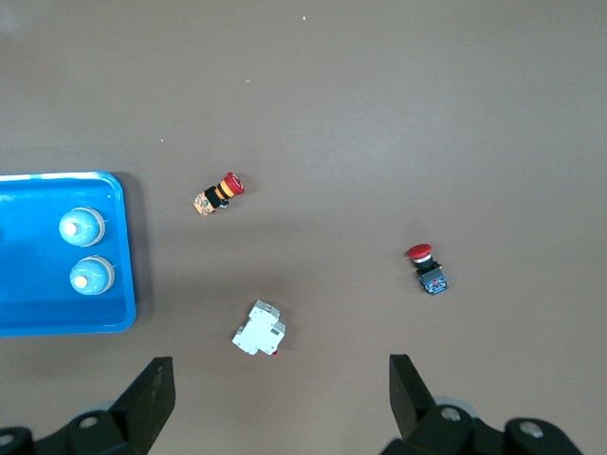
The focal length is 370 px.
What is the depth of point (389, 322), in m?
0.623
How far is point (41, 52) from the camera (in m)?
0.573
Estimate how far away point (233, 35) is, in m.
0.564
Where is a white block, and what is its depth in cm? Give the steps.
Position in the image: (258, 328)
Edges: (248, 353), (277, 309)
Size in pixels = √((277 − 248)² + (353 − 309)²) = 53 px
Actual size ≈ 8.6 cm
Distance = focal length × actual size ÷ size in pixels = 370 × 8.6 ÷ 53 = 60.0 cm
